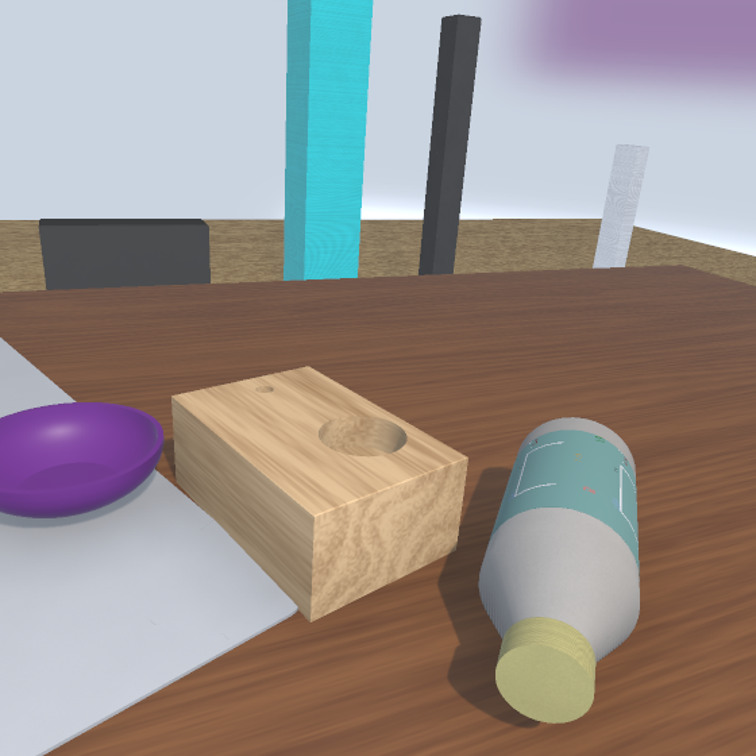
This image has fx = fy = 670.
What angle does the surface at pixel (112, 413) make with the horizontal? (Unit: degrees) 79 degrees.
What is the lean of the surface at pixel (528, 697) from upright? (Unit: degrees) 0 degrees.
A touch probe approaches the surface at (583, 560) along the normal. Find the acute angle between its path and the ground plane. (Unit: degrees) 58 degrees.
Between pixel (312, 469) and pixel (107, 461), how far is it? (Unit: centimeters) 14.0 cm.
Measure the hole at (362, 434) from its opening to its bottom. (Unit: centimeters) 1.7 cm.
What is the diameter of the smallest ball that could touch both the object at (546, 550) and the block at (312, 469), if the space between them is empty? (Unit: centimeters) 1.7 cm.
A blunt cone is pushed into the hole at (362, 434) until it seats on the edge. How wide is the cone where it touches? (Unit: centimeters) 4.1 cm.
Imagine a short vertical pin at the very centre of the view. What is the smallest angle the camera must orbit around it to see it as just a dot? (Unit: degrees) 68 degrees.
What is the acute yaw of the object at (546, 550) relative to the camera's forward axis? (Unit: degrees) 17 degrees.
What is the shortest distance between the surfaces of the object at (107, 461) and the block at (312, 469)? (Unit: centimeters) 0.5 cm.
